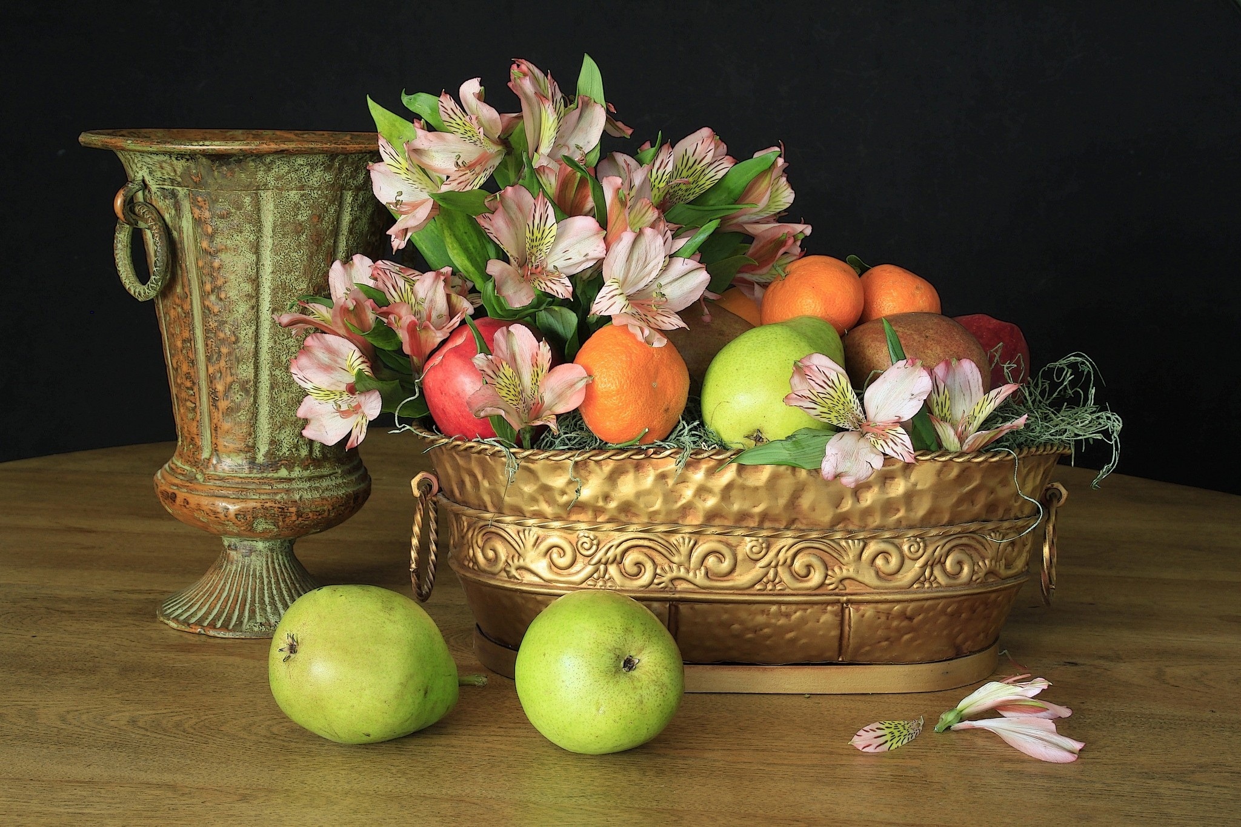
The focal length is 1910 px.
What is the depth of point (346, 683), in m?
0.858
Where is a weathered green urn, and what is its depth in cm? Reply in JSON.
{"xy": [234, 345], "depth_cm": 102.5}
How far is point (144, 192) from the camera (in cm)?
101.8
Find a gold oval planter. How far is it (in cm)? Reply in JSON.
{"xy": [755, 555], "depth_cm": 93.1}
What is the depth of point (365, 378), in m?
0.962
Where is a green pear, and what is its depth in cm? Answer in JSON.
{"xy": [361, 664], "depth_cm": 86.1}
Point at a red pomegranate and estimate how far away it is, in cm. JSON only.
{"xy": [458, 381], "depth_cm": 93.4}
